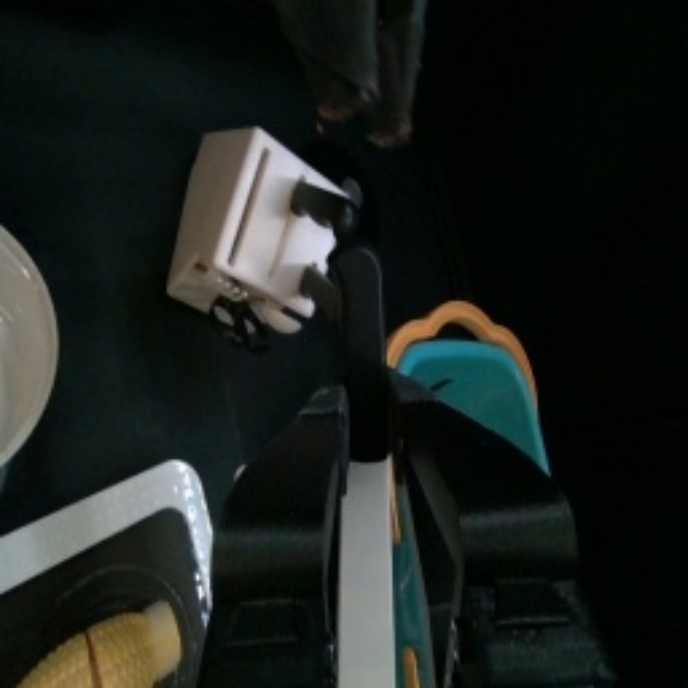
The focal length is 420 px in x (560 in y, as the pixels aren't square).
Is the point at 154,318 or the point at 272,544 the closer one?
the point at 272,544

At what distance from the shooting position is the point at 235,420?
12.58 inches

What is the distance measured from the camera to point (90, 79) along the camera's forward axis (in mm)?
308

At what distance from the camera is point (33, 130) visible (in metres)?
0.278

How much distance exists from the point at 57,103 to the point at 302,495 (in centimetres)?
32.2

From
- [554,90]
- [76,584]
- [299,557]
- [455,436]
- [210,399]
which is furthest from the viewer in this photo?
[554,90]

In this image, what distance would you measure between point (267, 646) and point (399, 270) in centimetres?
42.1

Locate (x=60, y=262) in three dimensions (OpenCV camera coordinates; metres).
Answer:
(-0.182, -0.040, 0.269)

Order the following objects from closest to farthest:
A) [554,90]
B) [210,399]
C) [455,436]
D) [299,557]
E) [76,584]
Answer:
[299,557], [455,436], [76,584], [210,399], [554,90]

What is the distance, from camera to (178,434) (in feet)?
0.955

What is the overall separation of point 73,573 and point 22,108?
0.743 ft

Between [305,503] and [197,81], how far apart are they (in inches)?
14.39

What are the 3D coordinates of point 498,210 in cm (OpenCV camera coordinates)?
(19.4, -12.6, 52.6)

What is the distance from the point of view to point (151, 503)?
26.2 cm

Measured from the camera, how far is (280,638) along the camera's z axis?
2.64 inches

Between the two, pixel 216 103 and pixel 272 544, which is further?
pixel 216 103

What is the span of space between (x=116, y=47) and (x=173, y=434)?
231mm

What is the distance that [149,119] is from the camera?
1.081 feet

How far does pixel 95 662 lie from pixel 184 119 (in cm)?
29.5

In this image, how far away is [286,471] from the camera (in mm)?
86

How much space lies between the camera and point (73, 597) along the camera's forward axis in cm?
22.8

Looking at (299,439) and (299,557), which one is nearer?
(299,557)

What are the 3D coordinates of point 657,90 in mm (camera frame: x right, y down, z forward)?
(311, -190, 414)
